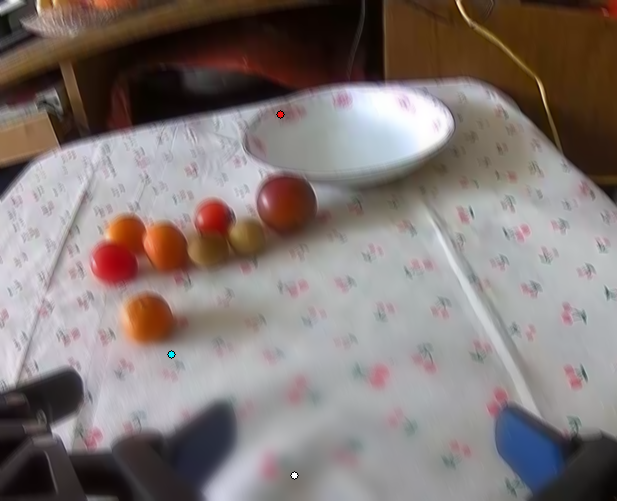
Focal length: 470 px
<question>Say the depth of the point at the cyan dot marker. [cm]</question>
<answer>about 25.9 centimetres</answer>
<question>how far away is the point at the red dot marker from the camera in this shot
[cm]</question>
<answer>about 43.6 centimetres</answer>
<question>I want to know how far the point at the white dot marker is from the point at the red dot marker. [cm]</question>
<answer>about 33.7 centimetres</answer>
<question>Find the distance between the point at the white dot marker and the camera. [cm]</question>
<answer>about 19.0 centimetres</answer>
